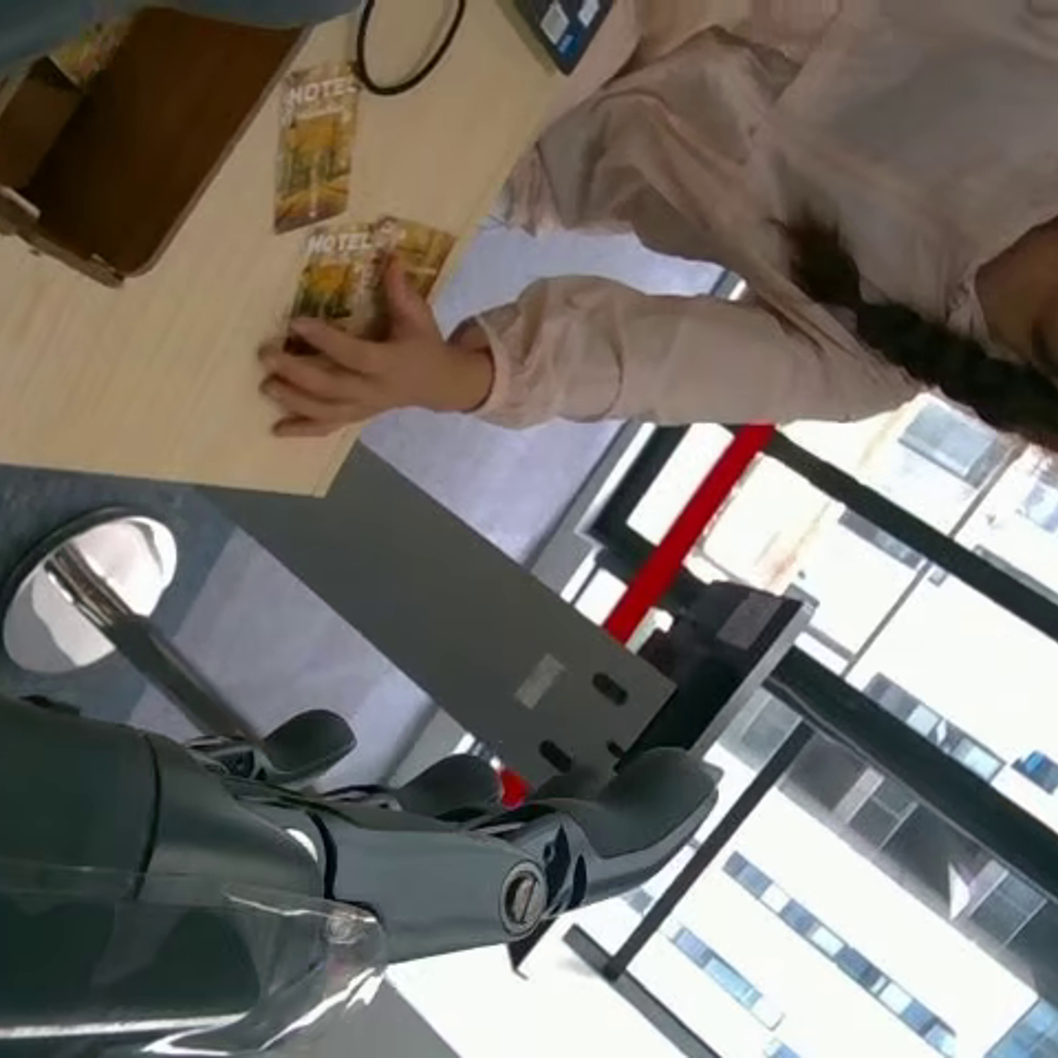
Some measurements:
i need the depth for the card seen at (322, 89)
Report lengths in inches. -> about 18.2 inches
Longest side of the card seen at (322, 89) — how long in inches? -> about 3.2 inches
